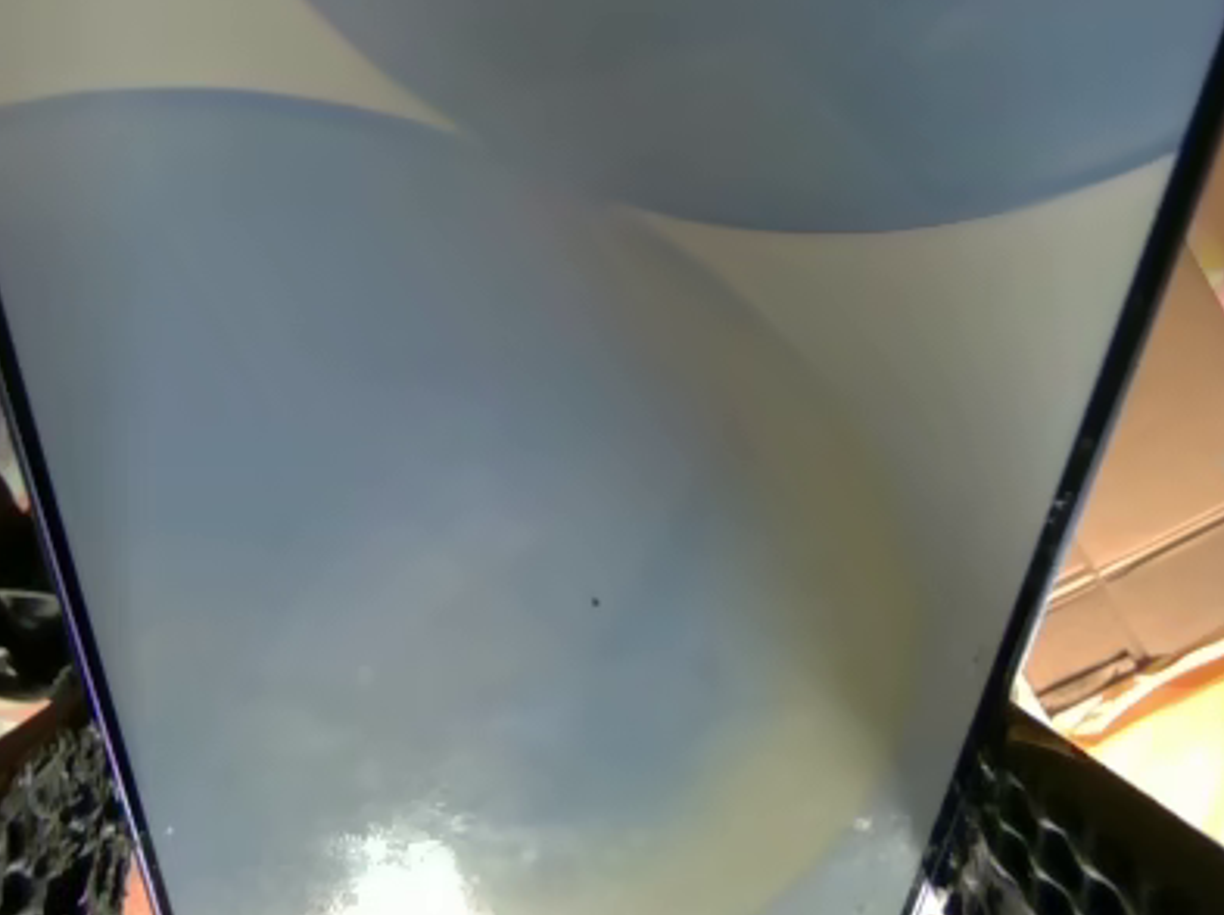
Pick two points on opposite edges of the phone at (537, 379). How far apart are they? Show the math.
Actual size ≈ 7.6 cm
Edges: (1, 379), (1122, 379)
Apparent size = 1122 - 1 = 1121 px
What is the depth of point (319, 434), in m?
0.070
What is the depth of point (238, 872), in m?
0.093
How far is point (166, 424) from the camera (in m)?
0.071
